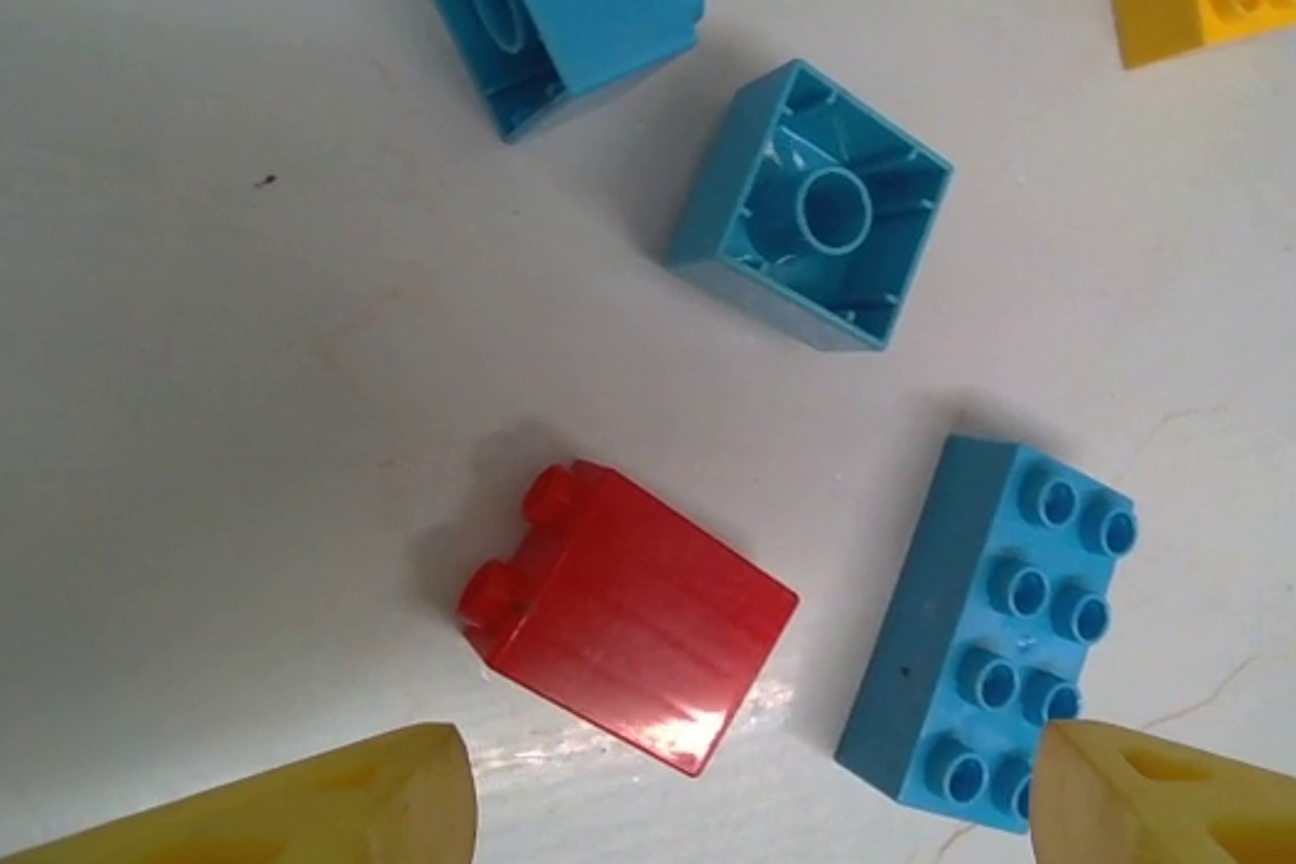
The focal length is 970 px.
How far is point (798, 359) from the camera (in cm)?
16.4
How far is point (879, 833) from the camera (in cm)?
17.8
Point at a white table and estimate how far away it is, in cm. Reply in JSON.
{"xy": [197, 317], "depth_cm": 12.3}
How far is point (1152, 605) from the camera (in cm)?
20.8
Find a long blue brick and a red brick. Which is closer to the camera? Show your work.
Long blue brick: pixel (992, 627), depth ≈ 16.3 cm
Red brick: pixel (629, 617), depth ≈ 13.6 cm
Comparison: 13.6 < 16.3
Answer: red brick
